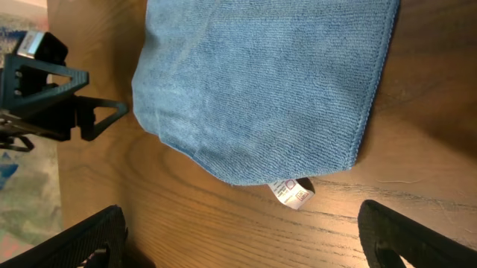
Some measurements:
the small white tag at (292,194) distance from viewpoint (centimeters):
17.2
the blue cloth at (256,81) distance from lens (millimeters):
200
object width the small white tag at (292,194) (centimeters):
2.4
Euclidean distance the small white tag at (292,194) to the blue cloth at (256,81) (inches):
3.7
